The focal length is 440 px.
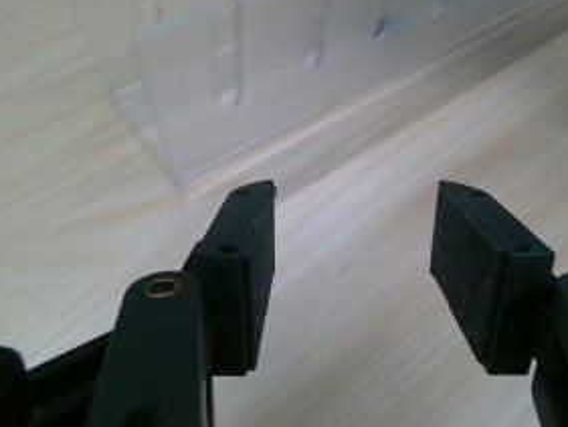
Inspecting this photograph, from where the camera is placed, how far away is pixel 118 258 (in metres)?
0.172

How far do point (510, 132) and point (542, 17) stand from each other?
0.112 meters

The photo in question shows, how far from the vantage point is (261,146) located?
0.204 m

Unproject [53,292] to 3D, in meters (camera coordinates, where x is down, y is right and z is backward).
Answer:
(0.028, -0.082, -0.165)

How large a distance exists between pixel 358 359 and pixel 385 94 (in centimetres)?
14.0

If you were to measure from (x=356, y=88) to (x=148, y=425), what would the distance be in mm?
198

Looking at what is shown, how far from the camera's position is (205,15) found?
0.452 ft

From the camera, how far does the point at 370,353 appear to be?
150 millimetres

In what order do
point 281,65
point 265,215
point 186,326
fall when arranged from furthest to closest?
point 281,65
point 265,215
point 186,326

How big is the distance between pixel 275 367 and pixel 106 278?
0.071 metres

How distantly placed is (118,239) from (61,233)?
0.073ft

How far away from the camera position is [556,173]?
0.641ft

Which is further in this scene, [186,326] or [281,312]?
[281,312]

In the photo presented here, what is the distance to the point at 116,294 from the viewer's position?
0.538 ft

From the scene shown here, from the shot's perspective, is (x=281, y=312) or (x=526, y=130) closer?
(x=281, y=312)

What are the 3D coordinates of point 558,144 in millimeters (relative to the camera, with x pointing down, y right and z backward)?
(-34, 137, -206)

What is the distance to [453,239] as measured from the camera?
91 millimetres

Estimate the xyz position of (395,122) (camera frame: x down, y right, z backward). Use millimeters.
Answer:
(-45, 56, -215)

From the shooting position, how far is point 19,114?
0.711 ft

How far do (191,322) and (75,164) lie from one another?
0.523ft

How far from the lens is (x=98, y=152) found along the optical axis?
0.667 ft

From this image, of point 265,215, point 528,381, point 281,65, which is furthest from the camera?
point 281,65

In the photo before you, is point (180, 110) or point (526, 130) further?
point (526, 130)
